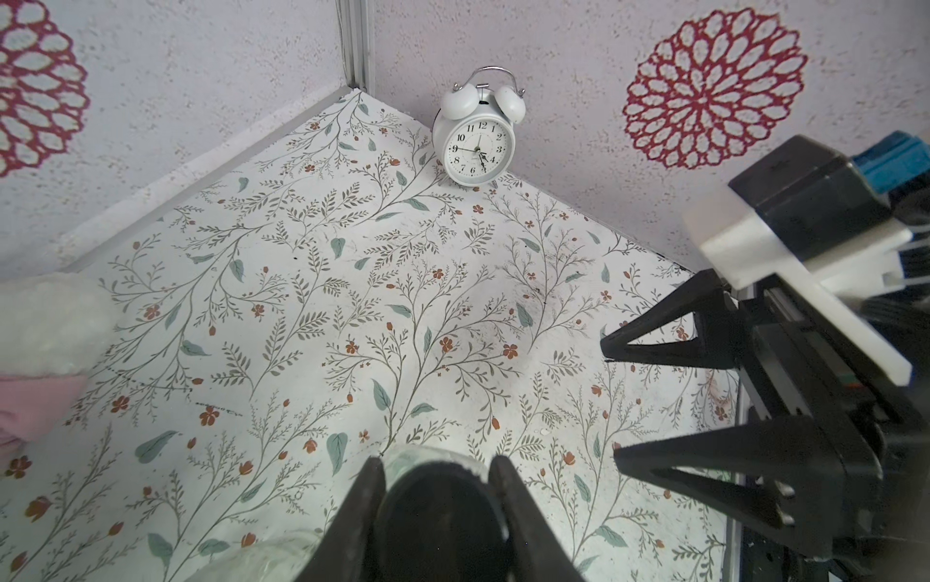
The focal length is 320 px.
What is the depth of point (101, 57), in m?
0.325
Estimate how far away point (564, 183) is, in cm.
55.3
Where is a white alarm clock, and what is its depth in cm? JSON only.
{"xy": [479, 114], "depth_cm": 40.5}
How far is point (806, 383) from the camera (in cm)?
13.6
